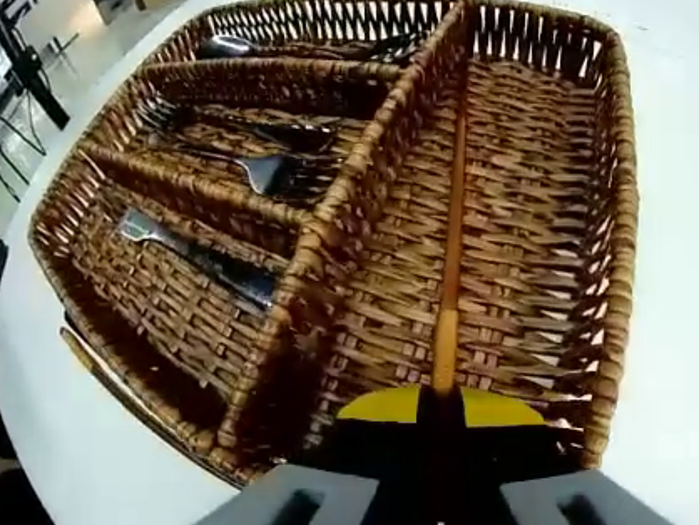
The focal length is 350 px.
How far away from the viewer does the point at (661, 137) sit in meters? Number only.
0.144
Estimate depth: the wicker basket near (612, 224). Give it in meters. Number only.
0.090
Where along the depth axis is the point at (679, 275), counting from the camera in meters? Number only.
0.114
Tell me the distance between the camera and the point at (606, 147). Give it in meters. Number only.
0.115
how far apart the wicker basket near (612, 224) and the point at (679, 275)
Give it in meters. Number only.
0.078
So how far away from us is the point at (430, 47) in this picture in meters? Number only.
0.147
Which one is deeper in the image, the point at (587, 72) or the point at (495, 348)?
point at (587, 72)
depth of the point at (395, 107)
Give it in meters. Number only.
0.135
